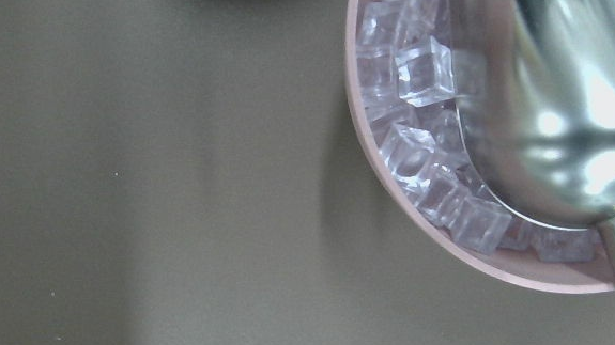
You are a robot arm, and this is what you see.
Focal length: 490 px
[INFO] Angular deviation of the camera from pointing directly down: 8°
